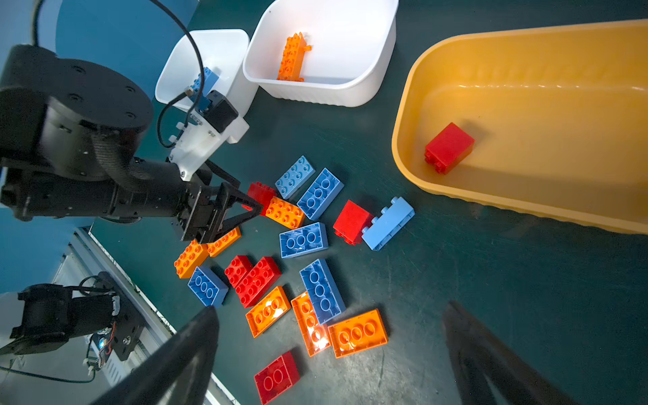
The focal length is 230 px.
> What's the 3D distance the yellow plastic tub at (545, 91) to the light blue brick at (325, 189)? (Unit: inches)
11
> How far back from the lens is the light blue brick at (325, 189)? (Unit: inches)
13
